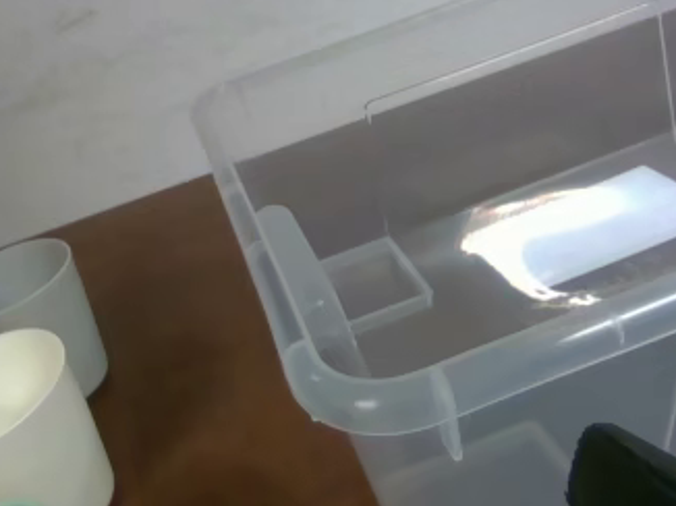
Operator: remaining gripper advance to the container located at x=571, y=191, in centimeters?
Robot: 32.5
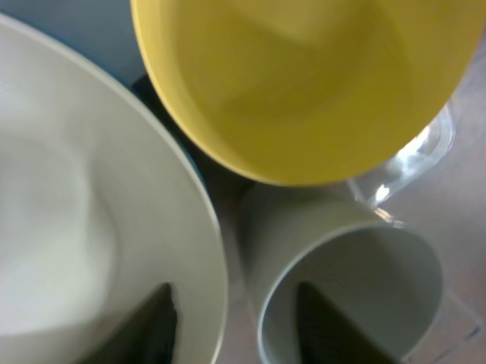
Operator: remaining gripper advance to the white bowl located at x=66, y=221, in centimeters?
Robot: 5.7
